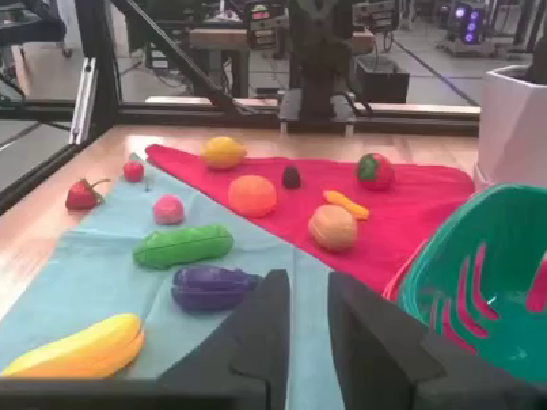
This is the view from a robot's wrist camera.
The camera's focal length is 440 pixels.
If a level laser beam moves downward across the image from its top, which of the green toy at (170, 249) or the banana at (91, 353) does it cross first?

The green toy

Should a rope on the banana be pulled rightwards to centre it in the frame?

Yes

If someone blew on the green toy from the side facing away from the middle of the photo, which way would it drift in the image, right or left?

Right

Would tapping the banana from the right move it closer to the middle of the image?

No

